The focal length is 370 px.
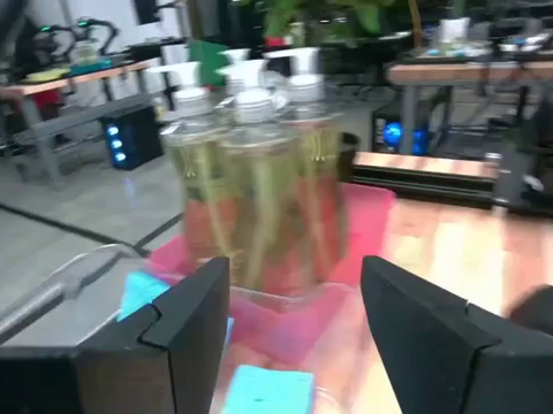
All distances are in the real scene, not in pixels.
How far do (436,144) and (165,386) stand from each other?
267.8cm

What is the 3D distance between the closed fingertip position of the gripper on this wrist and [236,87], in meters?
0.203

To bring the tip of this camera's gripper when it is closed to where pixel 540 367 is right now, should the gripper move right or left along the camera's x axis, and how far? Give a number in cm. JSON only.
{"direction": "right", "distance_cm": 2.7}

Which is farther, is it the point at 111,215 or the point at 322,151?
the point at 111,215

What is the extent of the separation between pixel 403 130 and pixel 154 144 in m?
2.436

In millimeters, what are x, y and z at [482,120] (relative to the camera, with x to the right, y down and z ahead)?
(1544, -654, 2846)

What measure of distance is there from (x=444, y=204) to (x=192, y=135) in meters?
0.402

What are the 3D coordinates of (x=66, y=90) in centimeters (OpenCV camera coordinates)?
(-181.0, -100.6, 313.7)

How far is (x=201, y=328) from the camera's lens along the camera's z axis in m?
0.073

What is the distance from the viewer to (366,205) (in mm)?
478

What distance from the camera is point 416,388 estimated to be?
77mm

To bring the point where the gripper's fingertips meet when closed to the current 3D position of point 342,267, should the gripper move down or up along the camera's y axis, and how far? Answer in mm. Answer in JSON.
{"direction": "down", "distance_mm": 36}

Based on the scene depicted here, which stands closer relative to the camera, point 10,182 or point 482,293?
point 482,293

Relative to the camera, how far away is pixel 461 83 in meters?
1.594

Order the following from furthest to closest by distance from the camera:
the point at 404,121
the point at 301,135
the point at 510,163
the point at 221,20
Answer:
1. the point at 221,20
2. the point at 404,121
3. the point at 510,163
4. the point at 301,135

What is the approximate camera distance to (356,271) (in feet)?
1.288

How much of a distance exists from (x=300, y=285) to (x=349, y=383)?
8.9cm

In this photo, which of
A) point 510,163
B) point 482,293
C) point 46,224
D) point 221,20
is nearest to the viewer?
point 482,293

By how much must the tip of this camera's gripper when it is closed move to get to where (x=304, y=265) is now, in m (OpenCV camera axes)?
(0.018, 0.031, 0.217)

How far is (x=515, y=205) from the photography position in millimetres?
499

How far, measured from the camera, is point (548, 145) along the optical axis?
1.535ft

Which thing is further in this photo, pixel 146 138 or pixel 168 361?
pixel 146 138

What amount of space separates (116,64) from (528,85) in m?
3.192

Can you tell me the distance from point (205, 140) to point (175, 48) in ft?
14.696

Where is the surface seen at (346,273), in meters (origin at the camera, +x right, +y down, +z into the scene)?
(0.067, 0.064, 0.362)

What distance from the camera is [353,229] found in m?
0.465

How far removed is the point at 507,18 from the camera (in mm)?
1422
